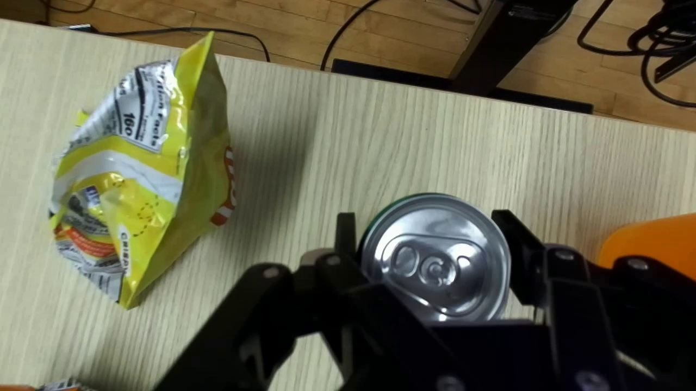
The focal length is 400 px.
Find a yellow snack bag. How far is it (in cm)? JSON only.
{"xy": [144, 179], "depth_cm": 18.6}
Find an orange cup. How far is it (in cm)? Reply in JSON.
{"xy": [658, 244], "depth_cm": 19.5}
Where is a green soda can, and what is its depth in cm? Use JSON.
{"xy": [435, 257], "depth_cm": 13.9}
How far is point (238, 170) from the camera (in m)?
0.262
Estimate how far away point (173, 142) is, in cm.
17.7
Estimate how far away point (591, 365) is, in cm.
7.4
